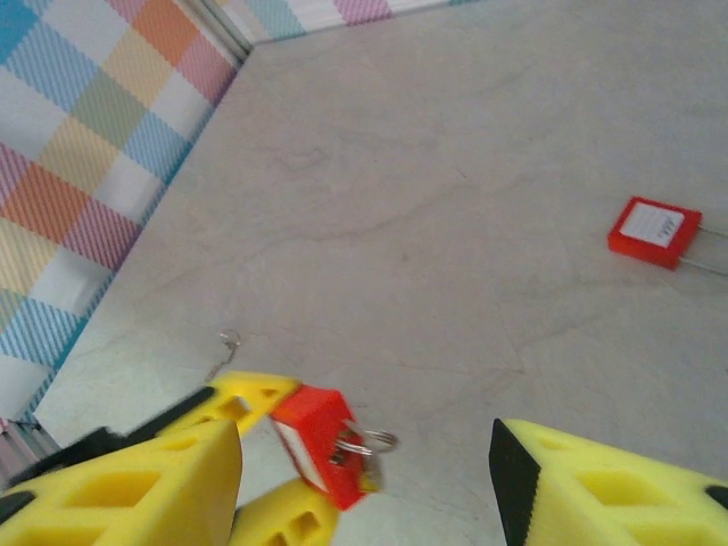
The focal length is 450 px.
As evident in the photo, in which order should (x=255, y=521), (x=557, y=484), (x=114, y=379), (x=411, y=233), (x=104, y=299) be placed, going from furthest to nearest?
(x=104, y=299)
(x=114, y=379)
(x=411, y=233)
(x=255, y=521)
(x=557, y=484)

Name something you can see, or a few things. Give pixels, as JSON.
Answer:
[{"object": "small metal ring", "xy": [229, 342]}]

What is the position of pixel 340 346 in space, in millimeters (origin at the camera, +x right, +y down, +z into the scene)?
(-17, 67, 419)

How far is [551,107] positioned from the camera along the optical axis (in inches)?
16.43

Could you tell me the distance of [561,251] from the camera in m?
0.352

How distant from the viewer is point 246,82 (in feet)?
2.497

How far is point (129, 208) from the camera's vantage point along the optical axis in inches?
29.21

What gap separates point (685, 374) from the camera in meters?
0.276

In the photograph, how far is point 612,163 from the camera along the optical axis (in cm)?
36.2

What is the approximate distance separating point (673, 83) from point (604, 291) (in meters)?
0.194

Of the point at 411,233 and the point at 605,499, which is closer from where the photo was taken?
the point at 605,499

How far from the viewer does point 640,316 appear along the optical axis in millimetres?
303

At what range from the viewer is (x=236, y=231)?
22.99 inches

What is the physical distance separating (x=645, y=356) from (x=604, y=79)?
10.17 inches

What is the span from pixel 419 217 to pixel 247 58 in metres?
0.596

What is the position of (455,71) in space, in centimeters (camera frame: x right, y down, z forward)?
(11.0, -23.1, 50.6)

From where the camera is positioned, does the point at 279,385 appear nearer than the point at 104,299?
Yes
